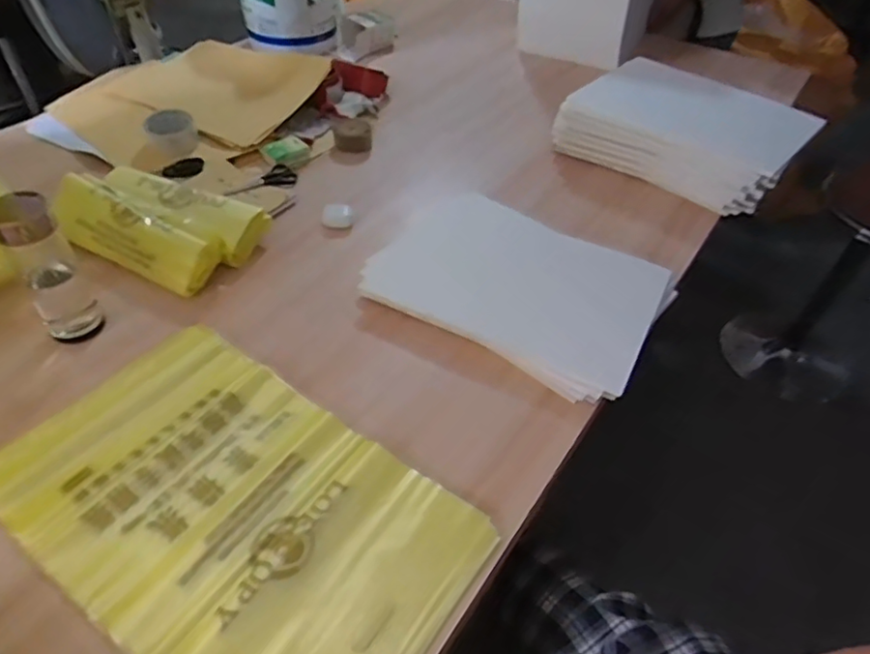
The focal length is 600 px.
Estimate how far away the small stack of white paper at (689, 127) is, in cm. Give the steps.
Opposite edges: (574, 92), (783, 172)
Physical size ≈ 39.9 cm
Apparent size = √((783 − 574)² + (172 − 92)²) = 224 px
Depth = focal length × physical size / apparent size = 600 × 39.9 / 224 = 106.9 cm
